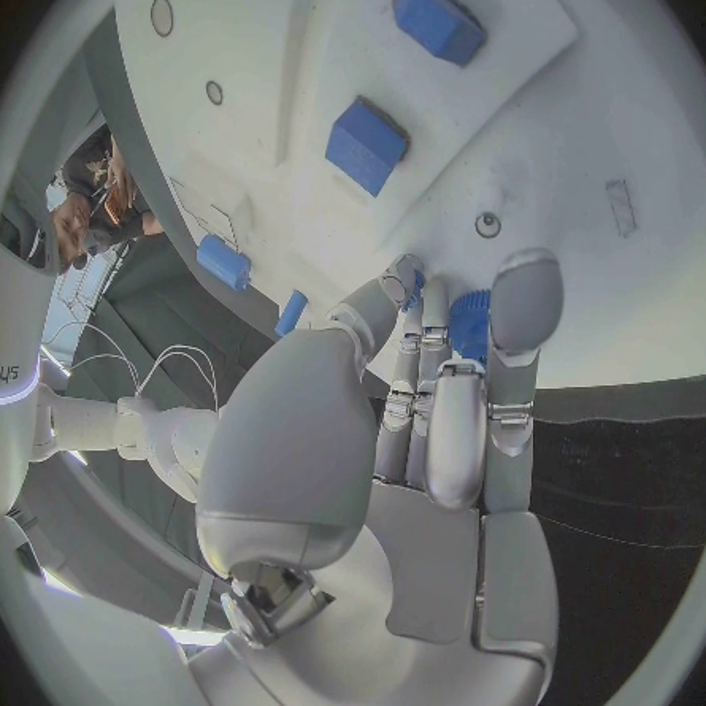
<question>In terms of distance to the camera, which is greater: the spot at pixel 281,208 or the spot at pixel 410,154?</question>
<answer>the spot at pixel 281,208</answer>
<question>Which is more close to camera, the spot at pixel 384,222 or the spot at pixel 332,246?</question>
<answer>the spot at pixel 384,222</answer>
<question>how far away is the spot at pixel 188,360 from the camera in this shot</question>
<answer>1.108 m</answer>
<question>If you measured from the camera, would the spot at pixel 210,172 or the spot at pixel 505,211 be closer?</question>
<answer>the spot at pixel 505,211</answer>
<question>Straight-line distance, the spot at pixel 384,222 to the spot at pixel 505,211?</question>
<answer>0.055 m</answer>
